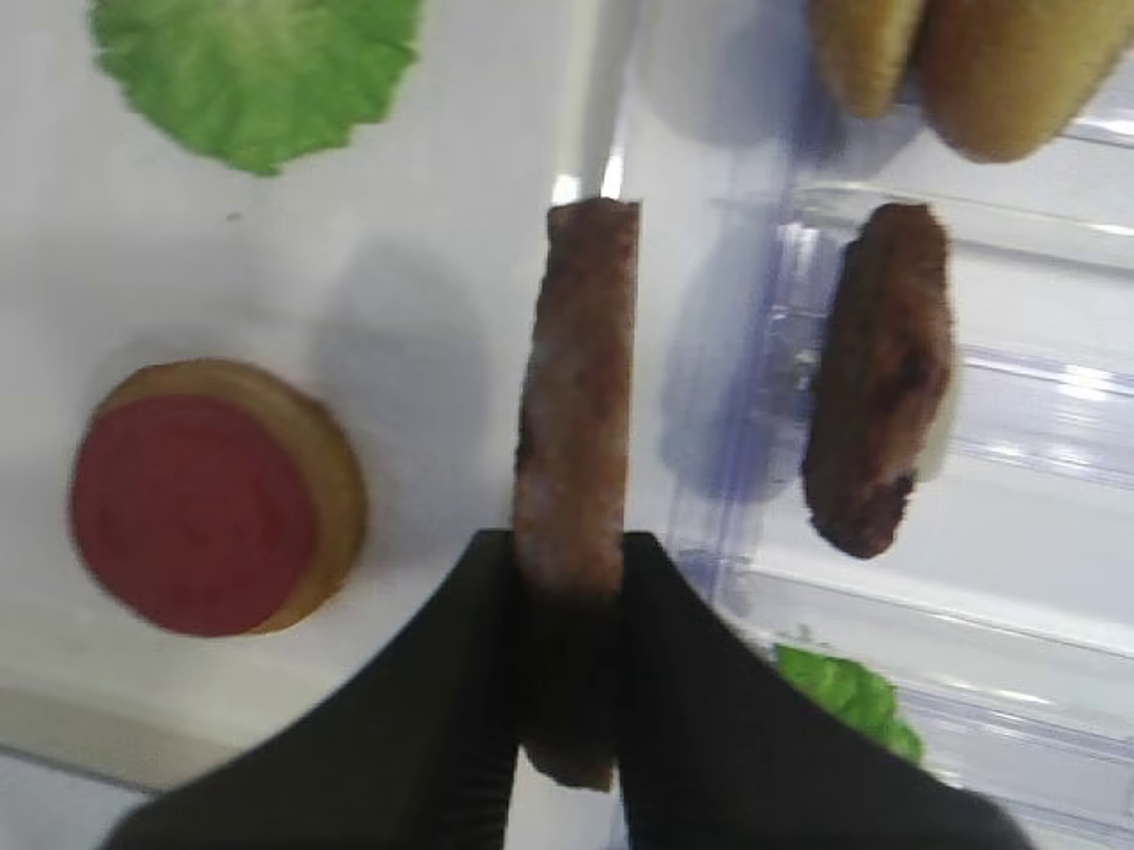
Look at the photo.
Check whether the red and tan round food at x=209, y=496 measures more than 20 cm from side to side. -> No.
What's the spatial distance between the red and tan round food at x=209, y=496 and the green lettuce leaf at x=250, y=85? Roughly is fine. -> 14 cm.
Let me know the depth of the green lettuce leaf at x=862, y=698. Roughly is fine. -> 22 cm.
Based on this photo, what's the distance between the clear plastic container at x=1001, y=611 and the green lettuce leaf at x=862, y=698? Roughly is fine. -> 9 cm.
